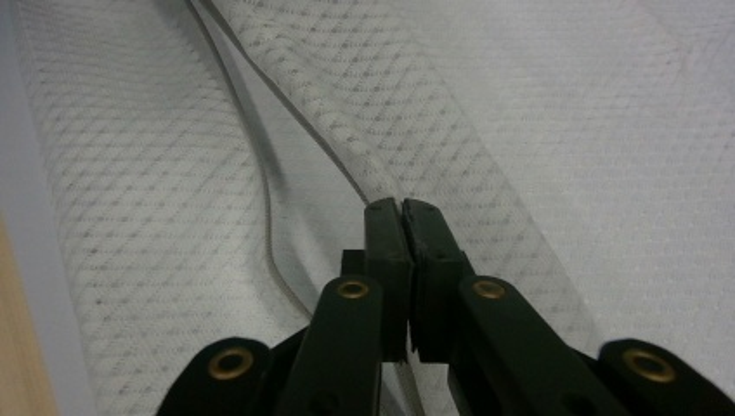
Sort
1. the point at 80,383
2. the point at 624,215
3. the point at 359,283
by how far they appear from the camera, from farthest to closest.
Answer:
the point at 624,215 > the point at 80,383 > the point at 359,283

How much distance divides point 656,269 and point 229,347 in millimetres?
170

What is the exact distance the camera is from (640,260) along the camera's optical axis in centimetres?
15.6

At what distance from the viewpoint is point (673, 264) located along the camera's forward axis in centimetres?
15.5

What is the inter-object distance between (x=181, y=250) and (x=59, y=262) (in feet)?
0.155

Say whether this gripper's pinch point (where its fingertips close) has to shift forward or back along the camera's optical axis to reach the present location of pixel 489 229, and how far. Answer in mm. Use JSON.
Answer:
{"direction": "forward", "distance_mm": 31}

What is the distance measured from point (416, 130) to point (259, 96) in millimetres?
70

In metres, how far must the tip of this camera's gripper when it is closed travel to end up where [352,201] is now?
0.041

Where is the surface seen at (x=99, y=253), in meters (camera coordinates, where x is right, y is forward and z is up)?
(-0.087, 0.122, -0.015)

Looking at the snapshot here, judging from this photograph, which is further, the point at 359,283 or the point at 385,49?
the point at 385,49

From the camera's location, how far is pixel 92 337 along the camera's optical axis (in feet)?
0.363

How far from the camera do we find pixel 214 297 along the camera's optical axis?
0.408 ft

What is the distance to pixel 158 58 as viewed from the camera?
0.169m

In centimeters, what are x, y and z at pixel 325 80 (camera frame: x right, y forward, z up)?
(-1.8, 16.2, 5.5)

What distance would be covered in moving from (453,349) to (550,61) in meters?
0.167

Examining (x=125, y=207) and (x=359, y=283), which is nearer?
(x=359, y=283)

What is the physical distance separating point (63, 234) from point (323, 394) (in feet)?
0.405

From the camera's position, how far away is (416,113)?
0.531 ft

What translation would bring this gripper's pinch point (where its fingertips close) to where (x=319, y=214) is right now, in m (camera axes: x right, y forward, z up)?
(-0.027, 0.034, 0.004)

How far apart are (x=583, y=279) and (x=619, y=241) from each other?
0.024m

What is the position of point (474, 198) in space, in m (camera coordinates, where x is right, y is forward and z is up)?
(0.042, 0.148, 0.004)

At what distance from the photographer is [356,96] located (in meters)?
0.164

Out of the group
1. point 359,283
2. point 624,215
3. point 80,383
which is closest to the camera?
point 359,283

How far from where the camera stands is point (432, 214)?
0.096 meters

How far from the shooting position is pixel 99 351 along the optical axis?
0.357 feet

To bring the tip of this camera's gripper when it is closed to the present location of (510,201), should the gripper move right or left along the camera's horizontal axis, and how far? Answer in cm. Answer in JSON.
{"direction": "right", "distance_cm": 5.0}
